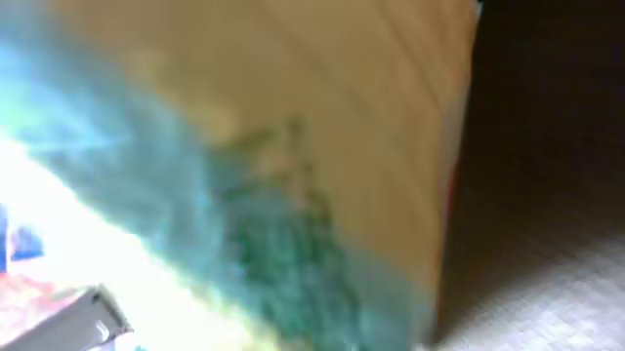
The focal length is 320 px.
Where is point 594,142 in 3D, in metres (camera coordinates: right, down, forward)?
(0.075, -0.008, 0.082)

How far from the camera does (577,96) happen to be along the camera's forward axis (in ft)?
0.270

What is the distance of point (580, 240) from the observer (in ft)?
0.298

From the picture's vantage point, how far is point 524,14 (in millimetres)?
87

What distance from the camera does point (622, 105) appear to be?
76 millimetres

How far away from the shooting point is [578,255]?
0.303 ft

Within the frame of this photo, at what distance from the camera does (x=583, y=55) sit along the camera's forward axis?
79 mm

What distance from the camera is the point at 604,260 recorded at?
87 mm

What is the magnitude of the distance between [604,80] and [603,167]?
0.073ft

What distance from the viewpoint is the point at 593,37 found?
77 millimetres

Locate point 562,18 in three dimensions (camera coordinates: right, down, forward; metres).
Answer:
(0.065, -0.040, 0.081)

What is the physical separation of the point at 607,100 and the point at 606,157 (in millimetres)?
14
